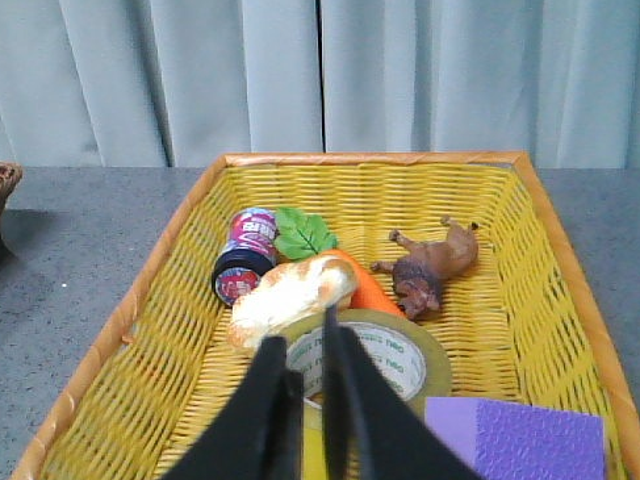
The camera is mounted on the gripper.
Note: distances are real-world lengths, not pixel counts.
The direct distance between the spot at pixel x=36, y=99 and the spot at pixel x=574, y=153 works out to 63.0 cm.
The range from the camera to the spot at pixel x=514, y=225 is 53.7 cm.
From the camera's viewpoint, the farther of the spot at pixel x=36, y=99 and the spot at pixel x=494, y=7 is the spot at pixel x=36, y=99.
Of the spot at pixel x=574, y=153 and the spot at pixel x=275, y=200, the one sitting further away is the spot at pixel x=574, y=153.
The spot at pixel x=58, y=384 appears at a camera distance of 45.9 cm.
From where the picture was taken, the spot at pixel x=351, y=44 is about 68.7 cm away.
